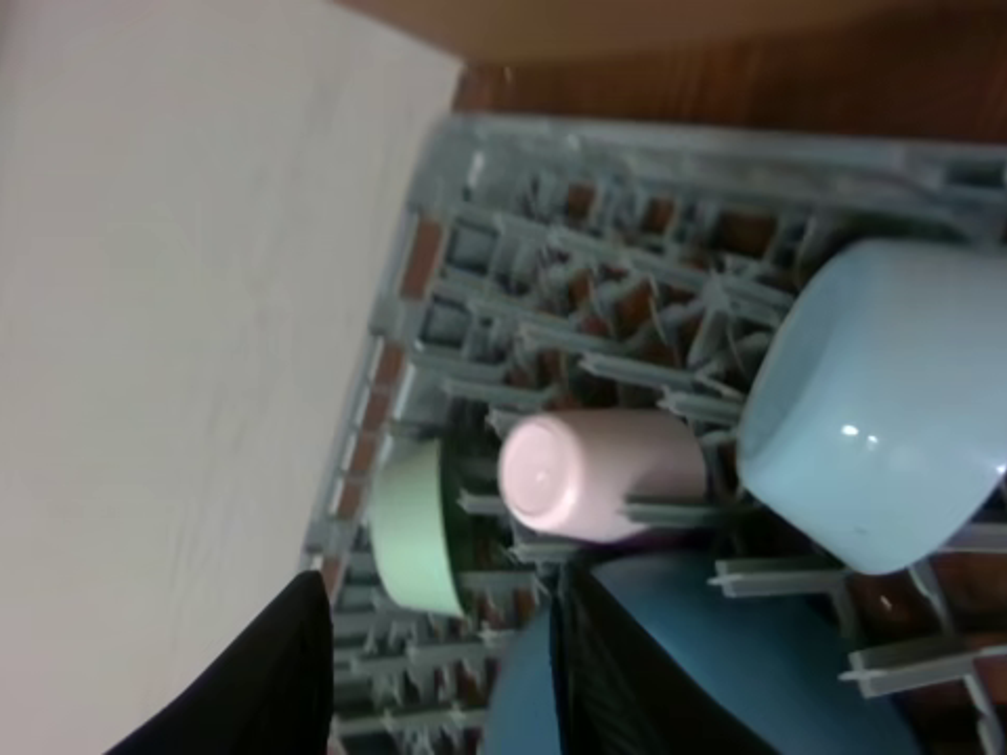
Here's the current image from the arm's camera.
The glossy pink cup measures six centimetres across.
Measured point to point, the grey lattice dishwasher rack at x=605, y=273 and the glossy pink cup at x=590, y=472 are seventeen centimetres apart.
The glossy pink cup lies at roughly thirty-one centimetres from the camera.
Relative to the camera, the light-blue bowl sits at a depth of twenty-one centimetres.
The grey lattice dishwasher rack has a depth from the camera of forty-three centimetres.
